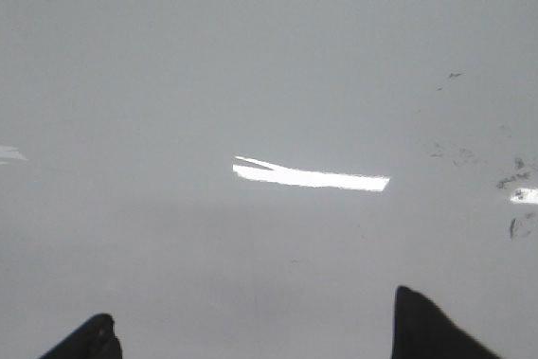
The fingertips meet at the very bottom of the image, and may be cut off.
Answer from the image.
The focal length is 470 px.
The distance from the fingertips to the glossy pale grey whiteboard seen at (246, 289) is 0.23 metres.
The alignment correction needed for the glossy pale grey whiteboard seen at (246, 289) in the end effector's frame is 0.01 metres to the left and 0.10 metres down.
